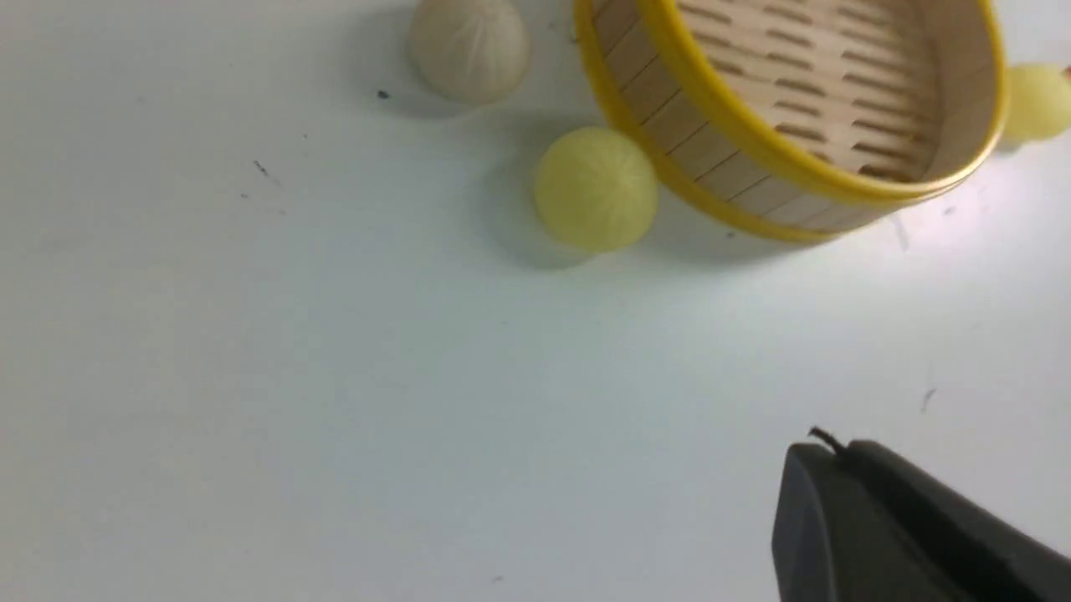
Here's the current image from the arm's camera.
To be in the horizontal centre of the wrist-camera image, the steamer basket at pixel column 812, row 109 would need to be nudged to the left.
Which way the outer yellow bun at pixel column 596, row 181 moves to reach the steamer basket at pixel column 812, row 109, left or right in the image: right.
